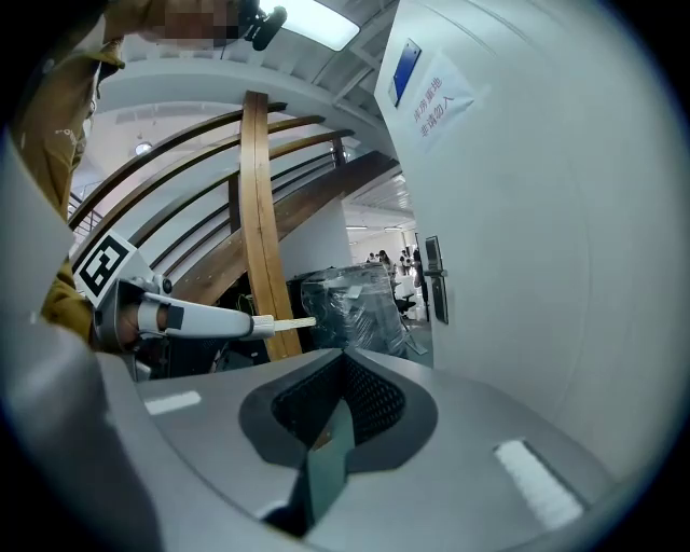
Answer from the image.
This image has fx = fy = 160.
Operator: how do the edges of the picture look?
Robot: dark and rounded, like a fisheye lens
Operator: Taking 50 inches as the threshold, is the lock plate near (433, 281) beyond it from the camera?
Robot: No.
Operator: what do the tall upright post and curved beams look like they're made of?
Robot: wood
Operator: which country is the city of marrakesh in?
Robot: morocco
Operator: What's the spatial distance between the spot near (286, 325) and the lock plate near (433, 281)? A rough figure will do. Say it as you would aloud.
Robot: Twenty-three inches.
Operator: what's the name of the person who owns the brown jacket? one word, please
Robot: unknown
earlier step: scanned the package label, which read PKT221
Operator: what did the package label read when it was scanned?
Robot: the package label read PKT221.
